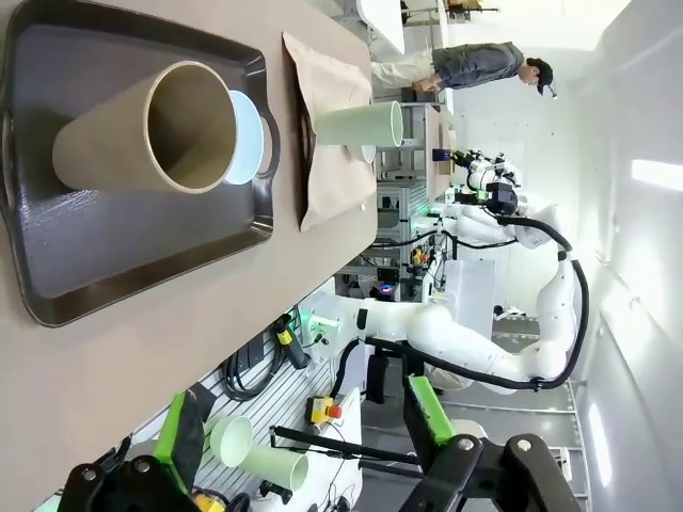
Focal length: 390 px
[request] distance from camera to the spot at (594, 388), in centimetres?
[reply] 317.2 cm.
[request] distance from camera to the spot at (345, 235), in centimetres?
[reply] 93.8 cm.
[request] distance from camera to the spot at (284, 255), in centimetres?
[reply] 67.6 cm.
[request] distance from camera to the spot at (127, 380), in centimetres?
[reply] 37.0 cm.
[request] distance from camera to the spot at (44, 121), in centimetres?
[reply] 25.3 cm.
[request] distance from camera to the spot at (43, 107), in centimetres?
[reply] 24.9 cm.
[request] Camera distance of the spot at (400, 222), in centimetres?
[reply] 242.8 cm.
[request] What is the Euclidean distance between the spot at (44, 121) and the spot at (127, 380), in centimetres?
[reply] 27.8 cm.
